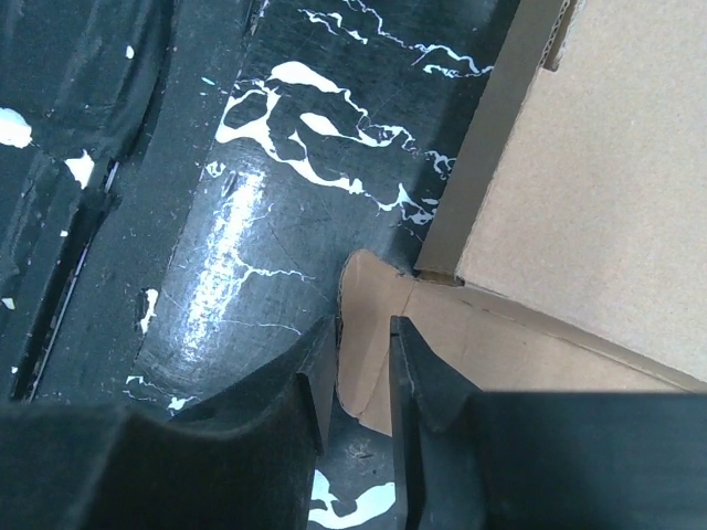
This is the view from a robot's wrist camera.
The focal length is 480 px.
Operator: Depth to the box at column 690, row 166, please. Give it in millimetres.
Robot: 125
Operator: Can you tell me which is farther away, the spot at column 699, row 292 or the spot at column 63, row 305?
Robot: spot at column 63, row 305
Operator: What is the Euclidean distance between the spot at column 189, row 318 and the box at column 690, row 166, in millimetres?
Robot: 172
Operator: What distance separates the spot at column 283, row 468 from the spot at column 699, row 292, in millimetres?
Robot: 120
